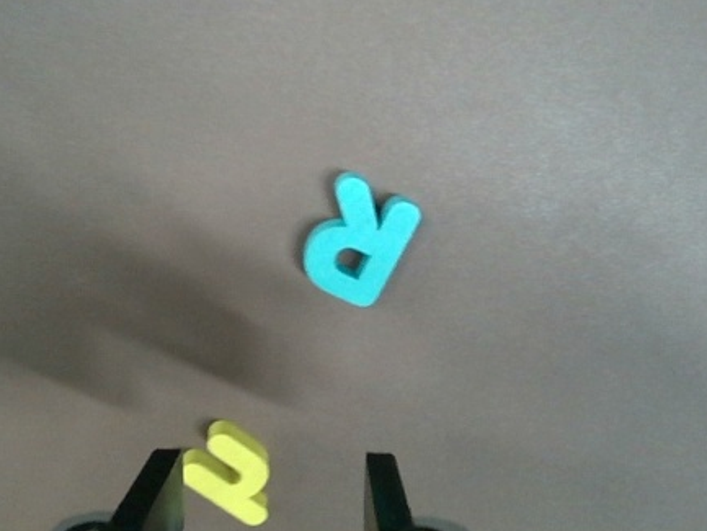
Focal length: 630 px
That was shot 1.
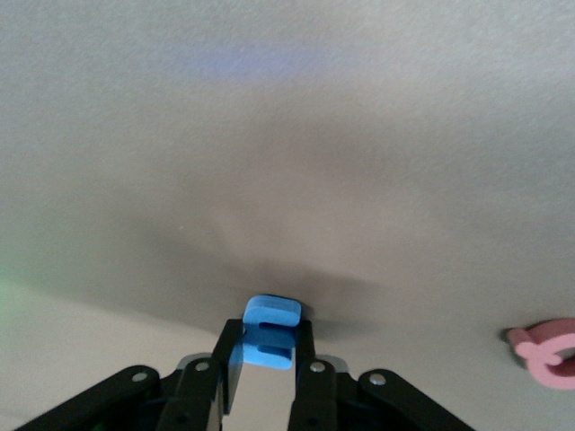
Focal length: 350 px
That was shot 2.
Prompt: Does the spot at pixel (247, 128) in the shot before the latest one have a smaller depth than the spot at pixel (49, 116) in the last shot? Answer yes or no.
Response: No.

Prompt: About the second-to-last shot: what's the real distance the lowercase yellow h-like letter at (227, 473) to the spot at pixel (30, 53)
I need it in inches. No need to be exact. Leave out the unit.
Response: 5

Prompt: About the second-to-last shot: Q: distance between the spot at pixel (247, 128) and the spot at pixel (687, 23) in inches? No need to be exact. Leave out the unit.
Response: 5

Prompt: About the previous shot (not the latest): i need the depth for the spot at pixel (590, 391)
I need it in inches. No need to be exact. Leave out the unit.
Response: 8

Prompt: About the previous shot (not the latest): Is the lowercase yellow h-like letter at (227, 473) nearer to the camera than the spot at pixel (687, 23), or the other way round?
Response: spot at pixel (687, 23)

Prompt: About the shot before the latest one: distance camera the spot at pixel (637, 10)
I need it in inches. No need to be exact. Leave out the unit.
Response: 7

